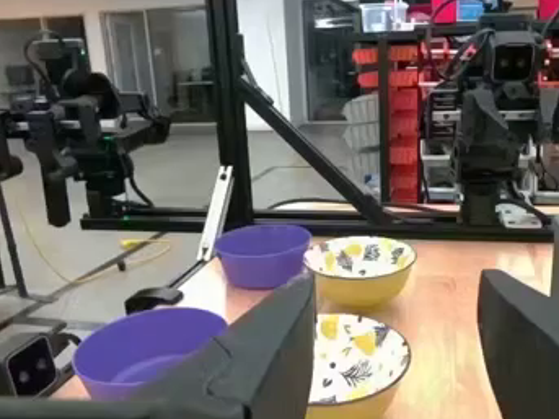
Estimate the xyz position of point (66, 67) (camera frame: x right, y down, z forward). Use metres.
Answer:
(-0.302, -0.203, 0.786)

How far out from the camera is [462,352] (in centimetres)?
45.0

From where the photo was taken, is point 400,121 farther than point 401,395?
Yes

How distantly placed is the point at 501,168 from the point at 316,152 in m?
0.26

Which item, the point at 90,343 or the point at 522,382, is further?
the point at 90,343

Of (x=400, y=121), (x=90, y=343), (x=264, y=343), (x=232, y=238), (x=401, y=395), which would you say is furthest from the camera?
(x=400, y=121)

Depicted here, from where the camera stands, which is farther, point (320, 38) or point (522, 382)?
point (320, 38)

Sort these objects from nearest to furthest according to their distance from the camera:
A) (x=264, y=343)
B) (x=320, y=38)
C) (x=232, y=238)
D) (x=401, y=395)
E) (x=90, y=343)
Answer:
1. (x=264, y=343)
2. (x=401, y=395)
3. (x=90, y=343)
4. (x=232, y=238)
5. (x=320, y=38)

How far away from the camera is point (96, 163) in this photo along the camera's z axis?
84.8 centimetres

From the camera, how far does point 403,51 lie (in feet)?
8.59

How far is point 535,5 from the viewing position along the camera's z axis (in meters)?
2.00

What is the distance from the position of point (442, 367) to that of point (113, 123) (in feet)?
2.19

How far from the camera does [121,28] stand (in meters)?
4.73

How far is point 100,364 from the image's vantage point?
45.3cm

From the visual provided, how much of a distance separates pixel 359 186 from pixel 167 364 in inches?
15.83

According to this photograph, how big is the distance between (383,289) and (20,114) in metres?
0.57

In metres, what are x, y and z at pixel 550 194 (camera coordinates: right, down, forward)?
(1.230, -0.066, 2.262)

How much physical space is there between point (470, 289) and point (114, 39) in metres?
4.76

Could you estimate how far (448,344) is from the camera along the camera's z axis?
1.536 feet

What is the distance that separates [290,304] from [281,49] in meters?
4.72

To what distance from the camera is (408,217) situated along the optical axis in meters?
0.79

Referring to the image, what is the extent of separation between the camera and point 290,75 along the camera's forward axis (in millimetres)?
4627

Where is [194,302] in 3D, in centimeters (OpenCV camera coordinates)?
(-9.3, 10.4, 60.5)
